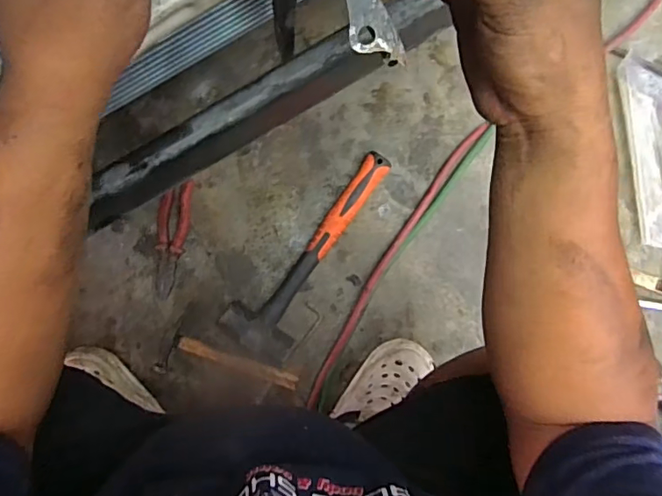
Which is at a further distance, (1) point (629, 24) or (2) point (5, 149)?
(1) point (629, 24)

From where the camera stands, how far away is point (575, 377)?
351 millimetres

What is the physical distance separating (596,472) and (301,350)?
57.6 centimetres

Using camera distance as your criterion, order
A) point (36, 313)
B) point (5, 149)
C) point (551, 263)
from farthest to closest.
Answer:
1. point (551, 263)
2. point (36, 313)
3. point (5, 149)

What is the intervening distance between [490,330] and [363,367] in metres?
0.483

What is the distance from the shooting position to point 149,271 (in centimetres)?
83.5

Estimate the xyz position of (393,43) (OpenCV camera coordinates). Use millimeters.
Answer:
(30, -101, 257)

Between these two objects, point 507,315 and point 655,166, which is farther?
point 655,166

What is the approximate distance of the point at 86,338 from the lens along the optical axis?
0.830m

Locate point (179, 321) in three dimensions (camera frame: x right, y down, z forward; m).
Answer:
(-0.258, 0.124, 0.847)

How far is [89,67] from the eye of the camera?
234 mm

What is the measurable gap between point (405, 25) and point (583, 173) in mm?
237

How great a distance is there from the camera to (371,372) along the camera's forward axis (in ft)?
2.676

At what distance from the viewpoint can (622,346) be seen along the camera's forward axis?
0.340 meters

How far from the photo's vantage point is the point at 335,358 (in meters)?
0.862

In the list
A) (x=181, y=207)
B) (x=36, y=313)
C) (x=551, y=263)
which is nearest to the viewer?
(x=36, y=313)

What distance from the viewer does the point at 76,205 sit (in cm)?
28.4

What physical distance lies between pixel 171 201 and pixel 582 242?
2.203 feet

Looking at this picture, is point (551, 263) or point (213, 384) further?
point (213, 384)

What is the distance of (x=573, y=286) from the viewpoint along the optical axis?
1.076 feet

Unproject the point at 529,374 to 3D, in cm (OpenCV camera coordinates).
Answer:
(14.1, 9.1, 36.9)

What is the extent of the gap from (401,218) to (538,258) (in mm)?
536
